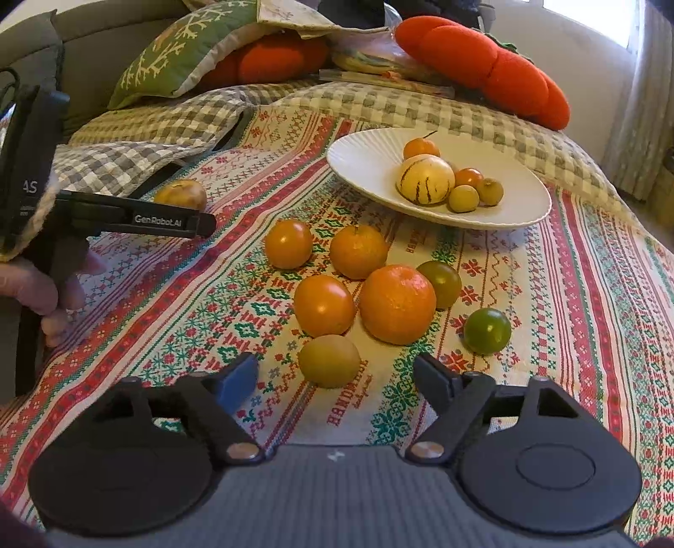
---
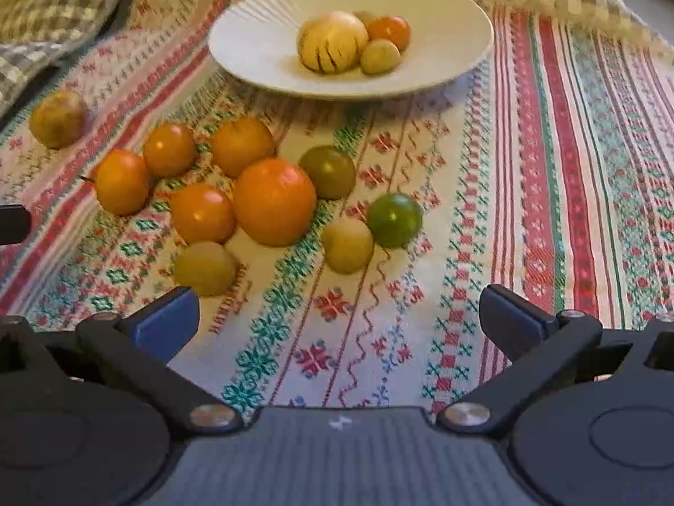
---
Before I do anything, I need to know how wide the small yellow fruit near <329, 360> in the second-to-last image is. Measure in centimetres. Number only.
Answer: 2.9
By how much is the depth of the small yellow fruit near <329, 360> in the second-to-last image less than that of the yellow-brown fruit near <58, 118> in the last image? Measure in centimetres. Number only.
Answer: 13.3
